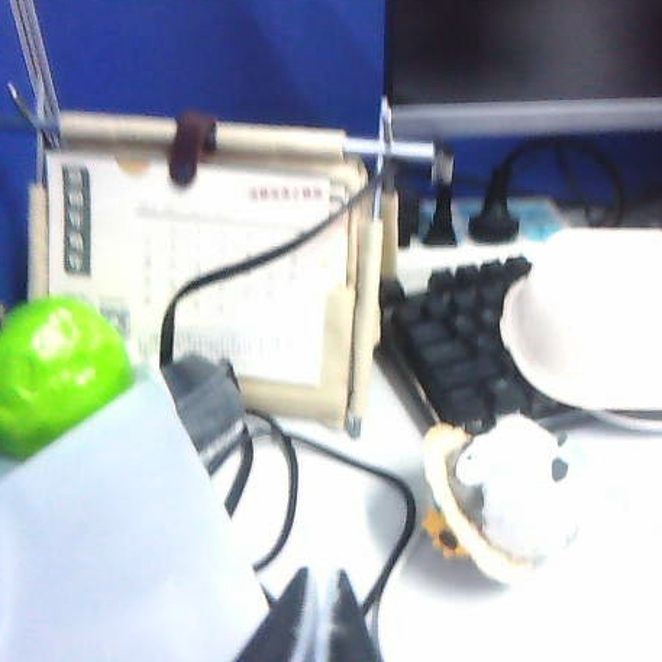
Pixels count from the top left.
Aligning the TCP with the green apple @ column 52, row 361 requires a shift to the left.
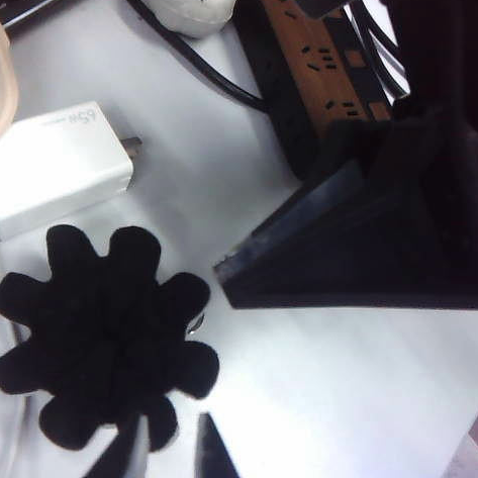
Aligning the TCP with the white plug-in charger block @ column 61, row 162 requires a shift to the left.
